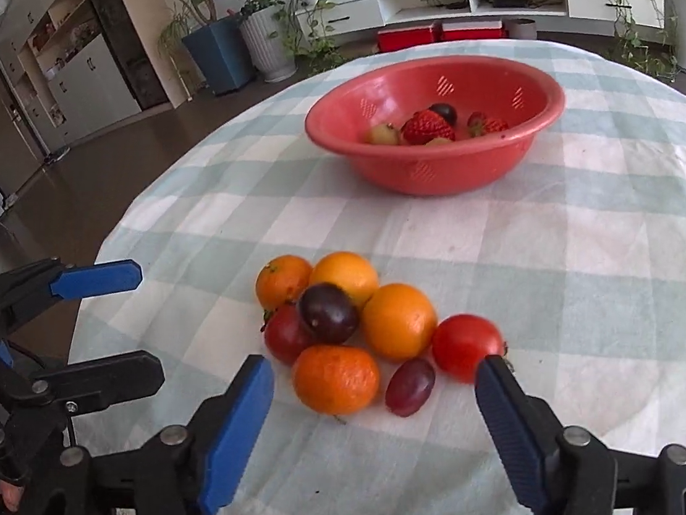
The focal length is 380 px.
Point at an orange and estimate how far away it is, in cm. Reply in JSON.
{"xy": [399, 319], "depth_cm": 16.8}
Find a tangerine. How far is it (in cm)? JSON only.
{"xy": [282, 279], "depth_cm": 20.7}
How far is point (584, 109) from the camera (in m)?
0.309
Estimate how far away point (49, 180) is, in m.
2.966
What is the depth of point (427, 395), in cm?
16.0
